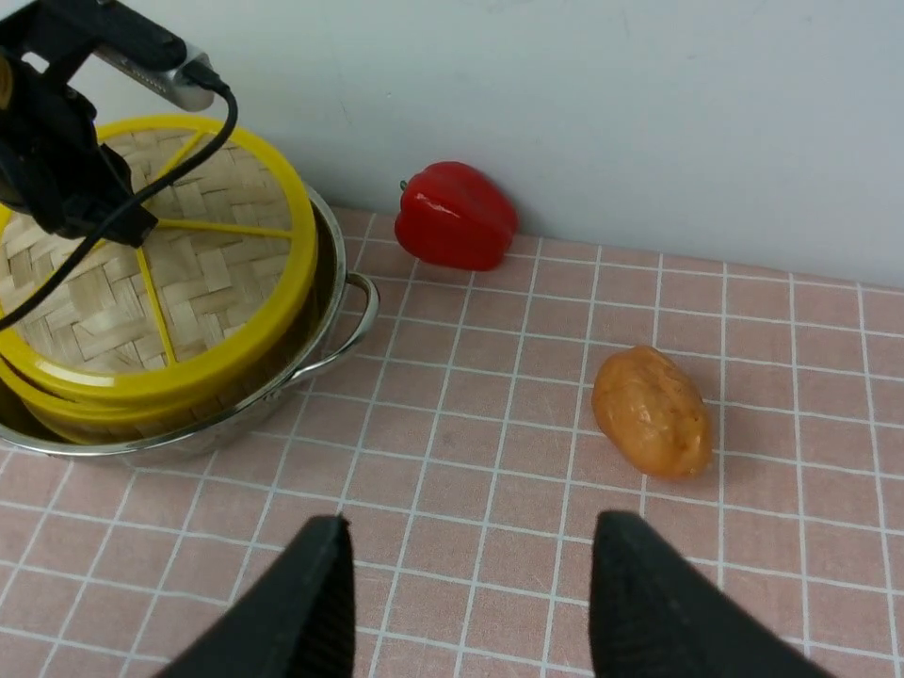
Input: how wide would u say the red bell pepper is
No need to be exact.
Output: about 9 cm
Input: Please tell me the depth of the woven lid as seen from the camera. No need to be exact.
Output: about 55 cm
